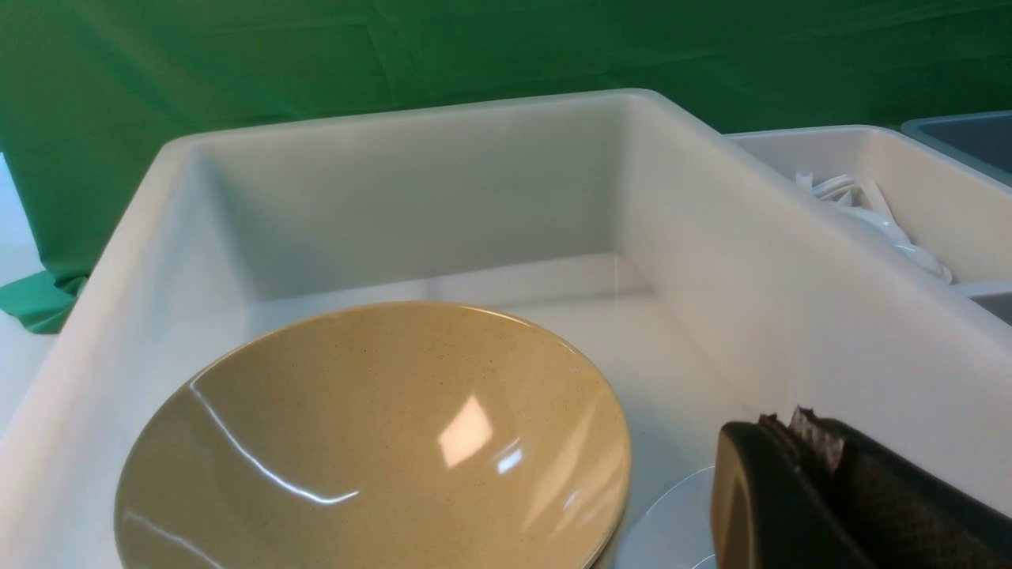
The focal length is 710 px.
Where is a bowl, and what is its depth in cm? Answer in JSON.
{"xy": [379, 442], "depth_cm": 41.3}
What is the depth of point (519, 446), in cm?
39.9
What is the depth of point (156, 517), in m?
0.31
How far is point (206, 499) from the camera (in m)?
0.34
